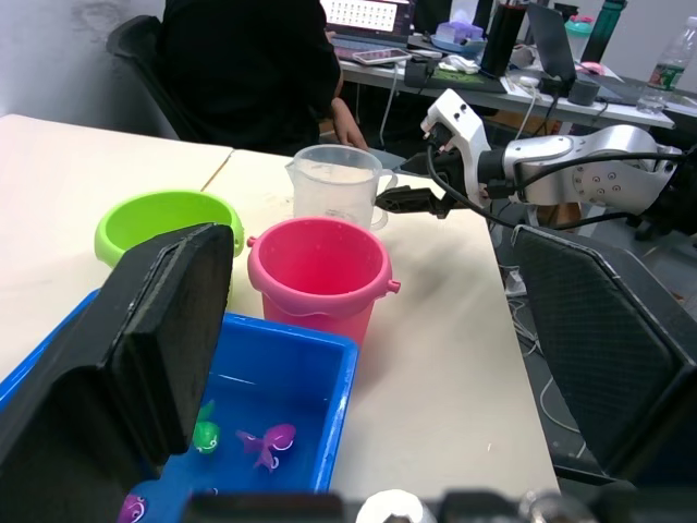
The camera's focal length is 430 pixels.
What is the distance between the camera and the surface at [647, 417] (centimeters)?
That's 6.0 centimeters.
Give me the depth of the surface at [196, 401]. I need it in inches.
That's 3.0 inches.
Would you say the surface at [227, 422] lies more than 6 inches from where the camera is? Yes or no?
yes
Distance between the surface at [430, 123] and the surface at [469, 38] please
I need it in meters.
0.918 meters
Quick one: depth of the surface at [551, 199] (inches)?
14.3 inches or so.
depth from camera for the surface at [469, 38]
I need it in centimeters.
It's 113.1 centimeters away.
